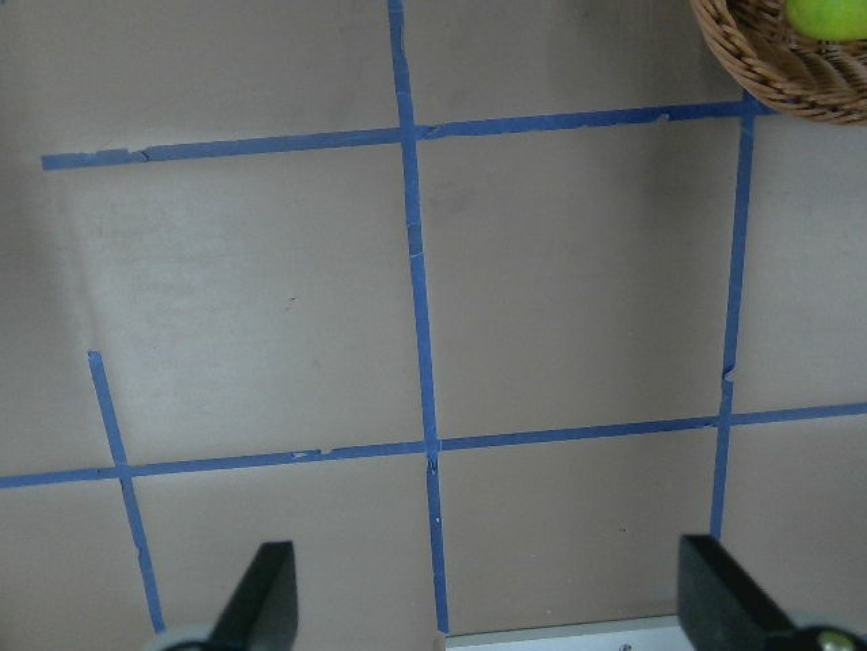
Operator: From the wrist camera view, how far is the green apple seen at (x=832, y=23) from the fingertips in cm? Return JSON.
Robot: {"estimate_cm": 36.9}
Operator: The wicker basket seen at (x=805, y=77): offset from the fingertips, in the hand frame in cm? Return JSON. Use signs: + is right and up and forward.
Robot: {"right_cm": 21.2, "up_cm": 18.2, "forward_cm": 24.3}
